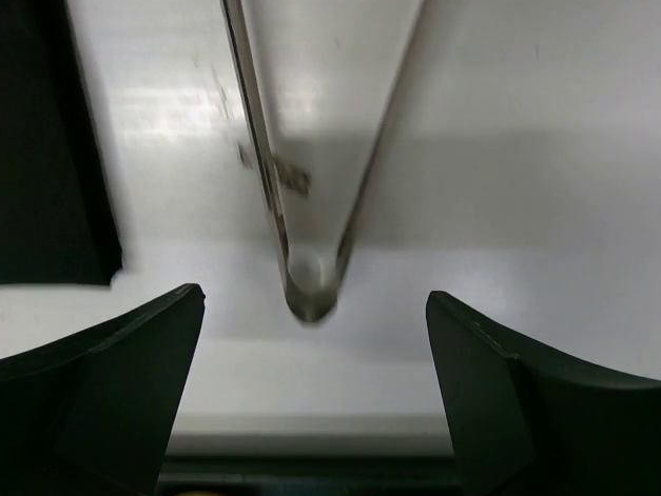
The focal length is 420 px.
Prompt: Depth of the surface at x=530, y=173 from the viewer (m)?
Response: around 0.158 m

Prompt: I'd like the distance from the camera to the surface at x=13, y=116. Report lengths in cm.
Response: around 14.6 cm

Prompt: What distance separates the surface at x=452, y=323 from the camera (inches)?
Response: around 4.7 in

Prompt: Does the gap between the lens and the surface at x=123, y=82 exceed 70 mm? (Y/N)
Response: Y

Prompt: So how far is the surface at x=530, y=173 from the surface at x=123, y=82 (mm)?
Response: around 157 mm

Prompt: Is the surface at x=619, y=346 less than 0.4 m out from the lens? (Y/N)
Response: Y

